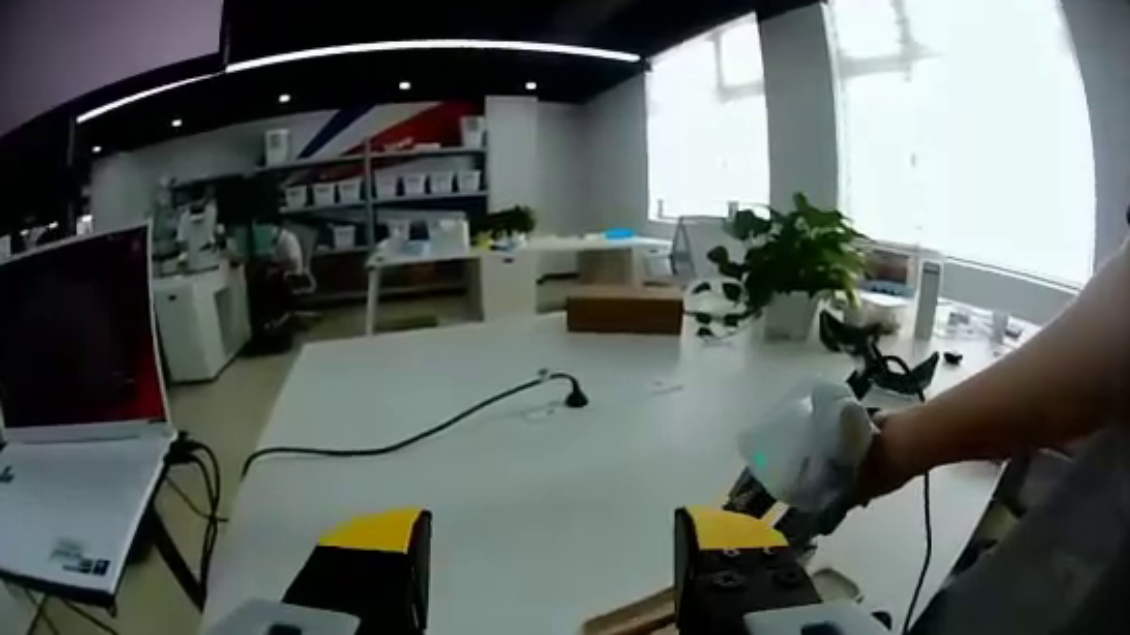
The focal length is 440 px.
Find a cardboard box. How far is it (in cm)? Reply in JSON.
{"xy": [595, 307], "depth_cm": 115.1}
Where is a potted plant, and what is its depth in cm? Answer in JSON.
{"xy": [801, 259], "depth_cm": 101.4}
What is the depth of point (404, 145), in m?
5.690
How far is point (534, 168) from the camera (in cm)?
658.5
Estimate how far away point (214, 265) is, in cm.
320.2
